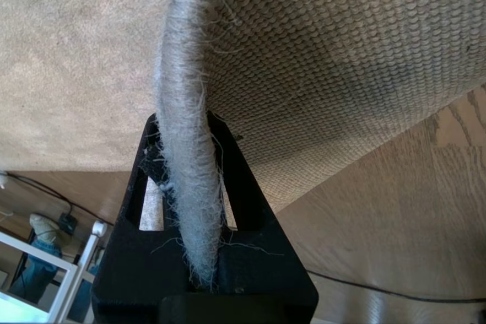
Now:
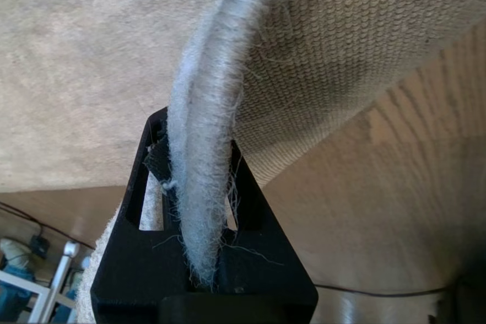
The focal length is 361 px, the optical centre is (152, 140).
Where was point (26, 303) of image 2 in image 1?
[52, 277]
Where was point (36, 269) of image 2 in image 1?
[63, 245]
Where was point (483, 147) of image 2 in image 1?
out of view
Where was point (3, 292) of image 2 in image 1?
[30, 265]
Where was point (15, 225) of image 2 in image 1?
[45, 201]
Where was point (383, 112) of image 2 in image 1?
[456, 112]
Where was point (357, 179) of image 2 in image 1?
[412, 181]
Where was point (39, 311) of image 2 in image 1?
[68, 286]
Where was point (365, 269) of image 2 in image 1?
[404, 272]
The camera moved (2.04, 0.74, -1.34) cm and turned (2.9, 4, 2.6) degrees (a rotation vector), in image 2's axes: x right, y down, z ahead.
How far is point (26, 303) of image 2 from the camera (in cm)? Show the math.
Match in image 1: (52, 277)
Lens distortion: small
Corrected for the turn = (52, 277) rotated by (-2.9, -4, -2.6) degrees = (29, 307)
Shift in y = 307 - 303 = 4 px, too small to triangulate
Depth ≈ 147.1 cm
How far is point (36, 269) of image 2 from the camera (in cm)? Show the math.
Match in image 1: (63, 245)
Lens distortion: small
Corrected for the turn = (63, 245) rotated by (-2.9, -4, -2.6) degrees = (40, 272)
Shift in x = 40 - 36 = 4 px, too small to triangulate
Depth ≈ 155.6 cm
